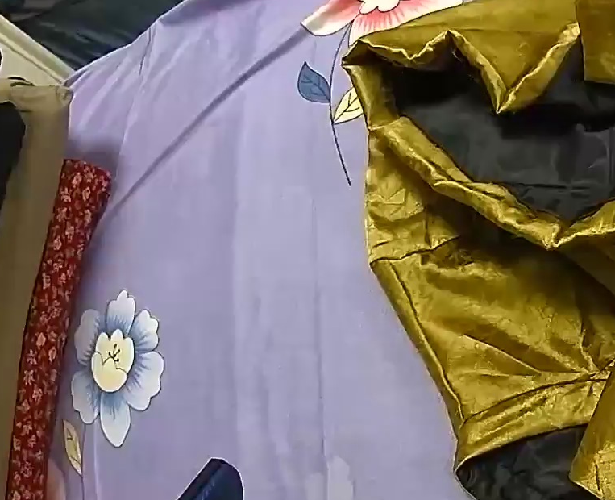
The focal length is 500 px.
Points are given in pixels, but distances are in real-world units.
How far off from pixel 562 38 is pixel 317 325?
245 millimetres

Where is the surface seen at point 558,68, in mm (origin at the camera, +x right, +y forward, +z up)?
(130, 235, 104)

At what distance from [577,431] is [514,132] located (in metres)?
0.18

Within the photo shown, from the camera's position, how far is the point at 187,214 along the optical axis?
17.10 inches

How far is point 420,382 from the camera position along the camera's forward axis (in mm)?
299

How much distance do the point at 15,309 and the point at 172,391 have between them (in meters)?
0.18

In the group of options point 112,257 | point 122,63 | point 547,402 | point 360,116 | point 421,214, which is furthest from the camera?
point 122,63

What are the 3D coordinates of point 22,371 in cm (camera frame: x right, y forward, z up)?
(-28.7, 41.9, -10.2)

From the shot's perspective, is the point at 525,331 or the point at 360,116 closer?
the point at 525,331

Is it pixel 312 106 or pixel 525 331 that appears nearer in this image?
pixel 525 331

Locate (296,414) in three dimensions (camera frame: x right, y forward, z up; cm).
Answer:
(-1.1, 33.1, -11.2)

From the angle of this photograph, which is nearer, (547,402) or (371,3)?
(547,402)

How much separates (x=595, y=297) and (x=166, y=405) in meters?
0.33

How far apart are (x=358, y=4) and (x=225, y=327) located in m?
0.32

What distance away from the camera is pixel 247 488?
0.33 metres

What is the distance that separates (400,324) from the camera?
31.7cm

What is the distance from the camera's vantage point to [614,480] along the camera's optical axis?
0.565ft

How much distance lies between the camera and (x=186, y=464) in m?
0.36

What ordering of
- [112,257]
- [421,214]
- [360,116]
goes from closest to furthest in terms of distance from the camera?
[421,214] → [360,116] → [112,257]

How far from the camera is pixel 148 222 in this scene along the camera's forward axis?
45.4 centimetres

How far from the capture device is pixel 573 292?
27.2 centimetres

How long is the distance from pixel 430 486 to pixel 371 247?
0.537 feet

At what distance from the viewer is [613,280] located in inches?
10.13
